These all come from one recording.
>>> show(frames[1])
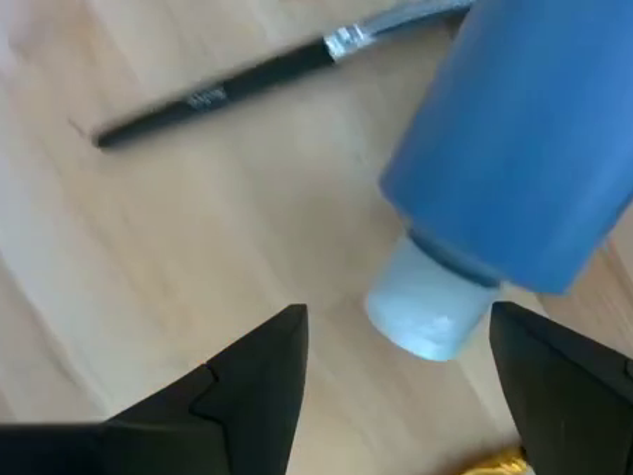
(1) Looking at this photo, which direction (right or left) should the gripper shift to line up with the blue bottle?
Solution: right
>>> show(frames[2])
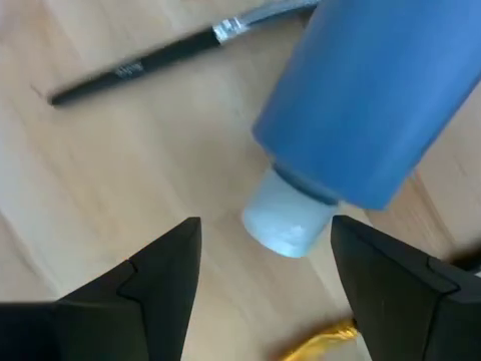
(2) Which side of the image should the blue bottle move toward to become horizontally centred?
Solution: left
